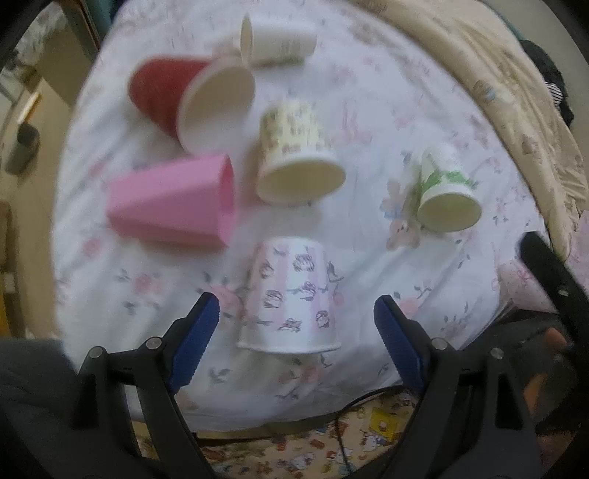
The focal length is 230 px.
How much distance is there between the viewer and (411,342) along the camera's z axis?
2.81 inches

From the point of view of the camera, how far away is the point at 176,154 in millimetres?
180

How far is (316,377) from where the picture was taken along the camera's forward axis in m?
0.163

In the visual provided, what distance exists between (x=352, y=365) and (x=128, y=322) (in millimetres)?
194

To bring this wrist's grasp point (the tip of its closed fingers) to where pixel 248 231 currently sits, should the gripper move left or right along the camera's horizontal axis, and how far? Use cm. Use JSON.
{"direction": "left", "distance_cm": 3.9}

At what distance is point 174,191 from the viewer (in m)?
0.123

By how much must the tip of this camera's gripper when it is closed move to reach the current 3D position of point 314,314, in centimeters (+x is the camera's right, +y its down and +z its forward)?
(1.1, 1.0, -0.5)

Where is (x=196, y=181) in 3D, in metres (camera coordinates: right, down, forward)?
(-0.060, -0.034, 0.125)

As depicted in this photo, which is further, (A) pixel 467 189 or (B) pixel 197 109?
(A) pixel 467 189

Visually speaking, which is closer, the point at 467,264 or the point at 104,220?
the point at 104,220

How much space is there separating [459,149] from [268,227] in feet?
0.966

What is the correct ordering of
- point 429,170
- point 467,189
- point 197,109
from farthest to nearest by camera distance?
point 429,170, point 467,189, point 197,109

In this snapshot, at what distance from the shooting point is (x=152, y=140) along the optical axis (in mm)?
176

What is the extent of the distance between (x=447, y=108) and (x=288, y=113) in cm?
29.0

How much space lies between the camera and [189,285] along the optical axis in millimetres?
165

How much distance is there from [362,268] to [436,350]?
134 mm

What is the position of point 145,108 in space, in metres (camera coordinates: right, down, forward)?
(-0.134, -0.115, 0.145)

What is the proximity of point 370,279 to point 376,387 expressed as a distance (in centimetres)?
12.2

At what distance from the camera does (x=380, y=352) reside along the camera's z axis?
6.84 inches

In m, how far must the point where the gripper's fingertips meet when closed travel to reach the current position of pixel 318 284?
0.016

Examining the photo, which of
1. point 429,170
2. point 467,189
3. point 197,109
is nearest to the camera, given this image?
point 197,109

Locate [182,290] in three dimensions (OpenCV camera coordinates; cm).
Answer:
(-9.1, 4.3, 16.2)

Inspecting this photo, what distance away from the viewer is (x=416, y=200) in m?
0.220

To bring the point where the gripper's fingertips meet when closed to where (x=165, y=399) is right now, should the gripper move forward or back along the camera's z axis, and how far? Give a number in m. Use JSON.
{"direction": "back", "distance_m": 0.086}

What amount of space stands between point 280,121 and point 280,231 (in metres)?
0.091

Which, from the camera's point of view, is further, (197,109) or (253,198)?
(253,198)

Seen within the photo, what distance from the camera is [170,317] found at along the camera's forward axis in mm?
154
